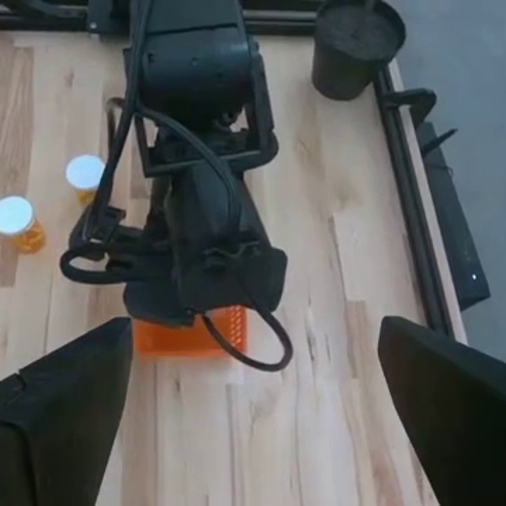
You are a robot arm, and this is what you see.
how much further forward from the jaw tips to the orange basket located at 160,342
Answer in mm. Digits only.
352
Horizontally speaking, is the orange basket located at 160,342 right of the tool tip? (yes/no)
no
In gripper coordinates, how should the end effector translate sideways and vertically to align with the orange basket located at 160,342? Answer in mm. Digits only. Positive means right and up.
[-71, -217]
